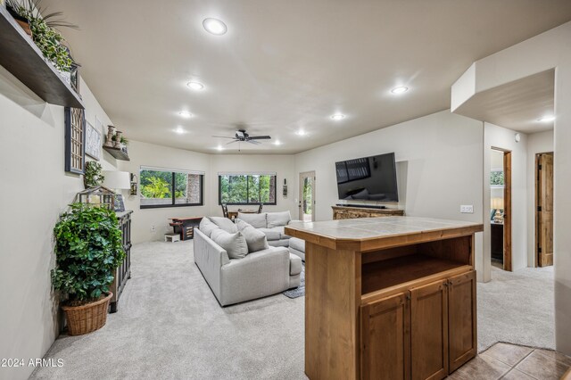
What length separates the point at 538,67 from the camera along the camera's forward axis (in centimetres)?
213

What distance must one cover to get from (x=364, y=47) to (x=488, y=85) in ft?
4.51

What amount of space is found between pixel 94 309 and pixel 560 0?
15.1 feet

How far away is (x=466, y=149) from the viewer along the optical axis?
12.3ft

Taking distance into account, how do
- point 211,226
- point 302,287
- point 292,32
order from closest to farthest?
1. point 292,32
2. point 302,287
3. point 211,226

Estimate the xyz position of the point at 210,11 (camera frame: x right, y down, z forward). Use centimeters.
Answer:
(-57, -135, 181)

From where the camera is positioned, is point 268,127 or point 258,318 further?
point 268,127

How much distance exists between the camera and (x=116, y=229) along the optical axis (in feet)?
7.84

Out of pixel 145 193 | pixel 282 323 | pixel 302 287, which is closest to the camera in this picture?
pixel 282 323

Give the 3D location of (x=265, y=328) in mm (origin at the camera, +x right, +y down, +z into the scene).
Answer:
(-199, 1373, 2377)

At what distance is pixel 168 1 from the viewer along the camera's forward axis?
1716 mm

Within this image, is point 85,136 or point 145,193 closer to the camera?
point 85,136

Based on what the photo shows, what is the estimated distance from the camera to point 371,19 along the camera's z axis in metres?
1.90

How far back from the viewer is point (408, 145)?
4637mm

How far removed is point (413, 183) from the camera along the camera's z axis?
4566 millimetres

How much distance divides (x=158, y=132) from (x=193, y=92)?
106 inches

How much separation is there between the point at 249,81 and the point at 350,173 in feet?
11.8

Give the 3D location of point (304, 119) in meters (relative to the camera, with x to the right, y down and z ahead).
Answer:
(0.37, -1.33, 4.57)

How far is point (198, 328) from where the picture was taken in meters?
2.38

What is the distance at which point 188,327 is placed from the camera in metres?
2.39

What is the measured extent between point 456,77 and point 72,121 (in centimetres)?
428

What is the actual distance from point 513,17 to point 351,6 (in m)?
1.32

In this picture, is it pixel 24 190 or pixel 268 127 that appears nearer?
pixel 24 190
